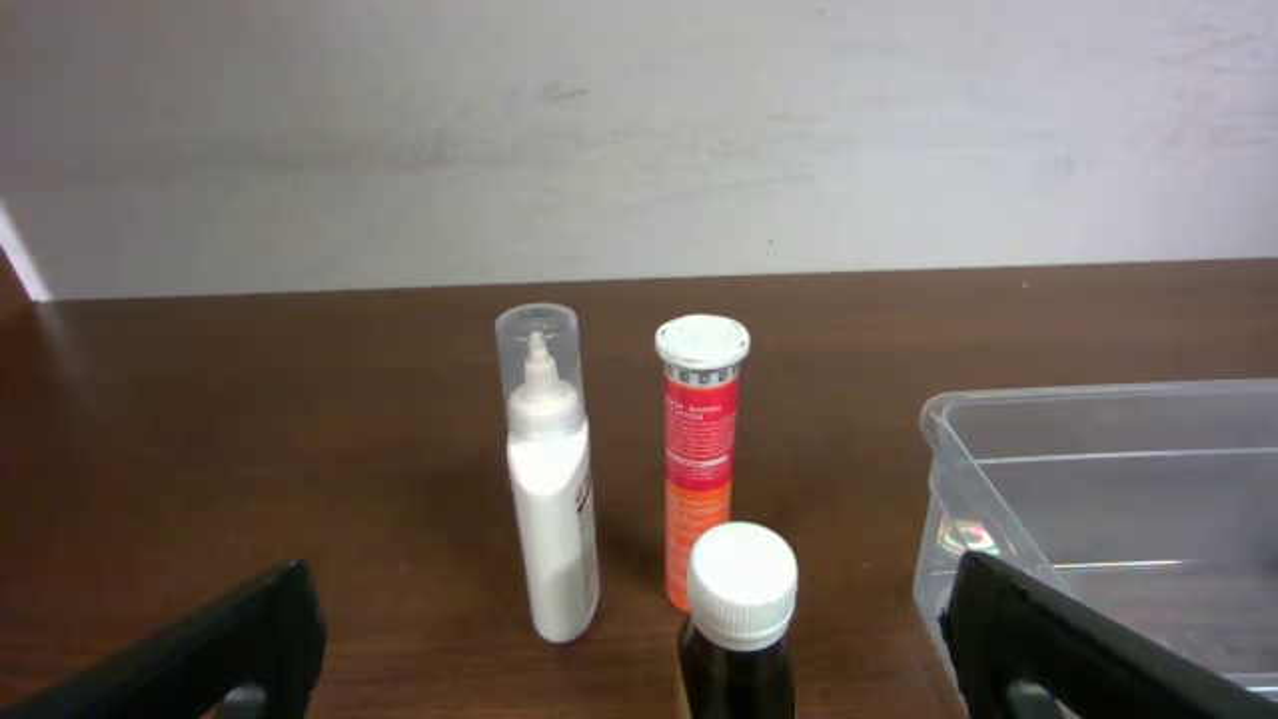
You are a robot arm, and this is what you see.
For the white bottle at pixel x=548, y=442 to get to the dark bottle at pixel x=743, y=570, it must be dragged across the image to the right.
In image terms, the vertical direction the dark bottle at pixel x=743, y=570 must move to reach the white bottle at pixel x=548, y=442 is up.
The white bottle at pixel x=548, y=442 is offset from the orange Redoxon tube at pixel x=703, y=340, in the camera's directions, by 58 mm to the left, 38 mm down and 8 mm forward.
